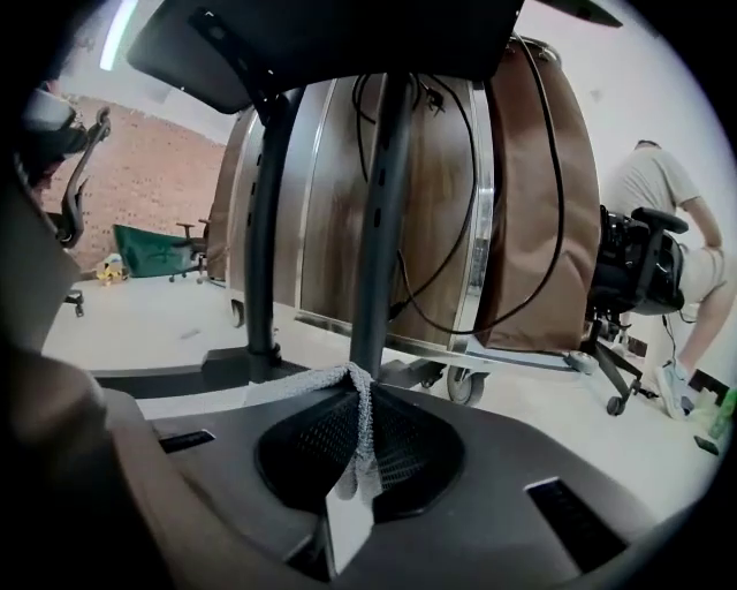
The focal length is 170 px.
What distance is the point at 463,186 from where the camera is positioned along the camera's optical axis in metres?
0.244

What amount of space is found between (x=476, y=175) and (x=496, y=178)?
0.247 feet

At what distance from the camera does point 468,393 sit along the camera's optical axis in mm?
351

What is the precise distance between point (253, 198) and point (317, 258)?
0.181m

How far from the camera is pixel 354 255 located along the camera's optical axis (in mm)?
339

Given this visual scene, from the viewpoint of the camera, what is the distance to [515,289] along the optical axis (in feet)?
0.870

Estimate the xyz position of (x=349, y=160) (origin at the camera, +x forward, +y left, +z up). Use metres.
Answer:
(0.317, 0.040, 0.280)

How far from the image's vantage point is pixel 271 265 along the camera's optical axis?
0.261 meters

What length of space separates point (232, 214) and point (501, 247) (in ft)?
2.595

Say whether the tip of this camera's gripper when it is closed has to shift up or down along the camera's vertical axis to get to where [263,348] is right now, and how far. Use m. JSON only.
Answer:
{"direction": "down", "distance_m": 0.049}

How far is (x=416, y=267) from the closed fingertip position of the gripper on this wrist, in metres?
0.230

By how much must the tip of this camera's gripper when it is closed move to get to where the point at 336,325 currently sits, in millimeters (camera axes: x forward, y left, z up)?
(258, 61, -19)

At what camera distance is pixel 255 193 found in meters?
0.218

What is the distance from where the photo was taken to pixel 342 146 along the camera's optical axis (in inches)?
12.55

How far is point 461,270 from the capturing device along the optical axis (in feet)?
0.884

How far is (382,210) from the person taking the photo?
18.7 cm

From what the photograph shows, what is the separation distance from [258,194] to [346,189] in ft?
0.576

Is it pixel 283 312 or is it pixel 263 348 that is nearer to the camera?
pixel 263 348

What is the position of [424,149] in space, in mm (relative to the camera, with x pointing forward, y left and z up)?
(249, -100, 254)

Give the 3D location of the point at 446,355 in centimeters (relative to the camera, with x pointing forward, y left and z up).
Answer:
(29.7, -14.5, -11.8)

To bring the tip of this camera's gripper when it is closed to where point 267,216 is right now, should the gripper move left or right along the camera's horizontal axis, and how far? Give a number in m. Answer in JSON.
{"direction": "left", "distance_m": 0.149}

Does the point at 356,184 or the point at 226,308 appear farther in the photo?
the point at 226,308

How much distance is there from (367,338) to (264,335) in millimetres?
190

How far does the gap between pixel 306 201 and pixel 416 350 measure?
40.6cm

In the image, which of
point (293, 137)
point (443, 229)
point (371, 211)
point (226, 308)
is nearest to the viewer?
point (371, 211)

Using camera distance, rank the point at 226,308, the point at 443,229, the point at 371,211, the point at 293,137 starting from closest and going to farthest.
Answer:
1. the point at 371,211
2. the point at 443,229
3. the point at 293,137
4. the point at 226,308

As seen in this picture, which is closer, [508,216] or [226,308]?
[508,216]
